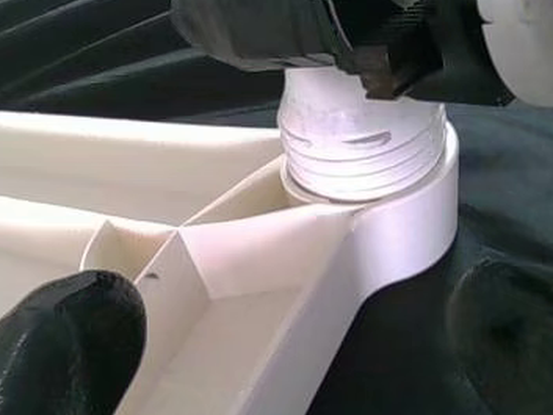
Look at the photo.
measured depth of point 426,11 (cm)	12.4
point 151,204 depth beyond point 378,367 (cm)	6.6
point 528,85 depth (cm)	12.3
